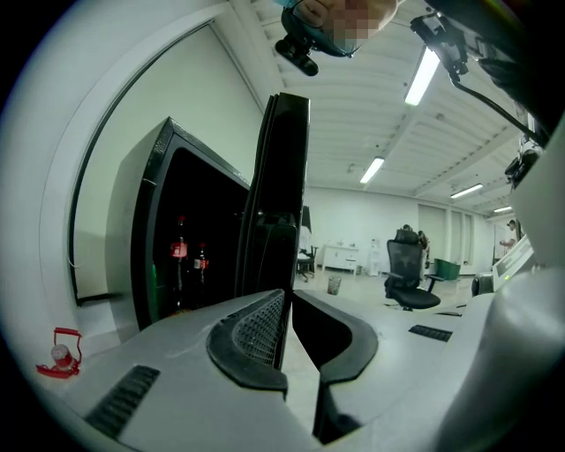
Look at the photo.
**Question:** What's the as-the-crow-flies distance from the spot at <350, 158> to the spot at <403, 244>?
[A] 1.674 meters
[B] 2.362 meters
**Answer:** [B]

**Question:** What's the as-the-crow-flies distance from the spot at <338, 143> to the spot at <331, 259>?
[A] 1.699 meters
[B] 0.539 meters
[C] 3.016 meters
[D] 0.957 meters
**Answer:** [C]

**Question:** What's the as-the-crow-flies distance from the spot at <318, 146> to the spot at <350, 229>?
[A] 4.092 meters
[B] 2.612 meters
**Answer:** [B]

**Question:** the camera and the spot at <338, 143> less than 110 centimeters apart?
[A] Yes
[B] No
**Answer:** [B]

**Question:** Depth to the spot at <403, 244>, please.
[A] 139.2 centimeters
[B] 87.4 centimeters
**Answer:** [A]

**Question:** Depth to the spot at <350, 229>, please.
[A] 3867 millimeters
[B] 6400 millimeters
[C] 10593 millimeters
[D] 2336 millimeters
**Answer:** [A]

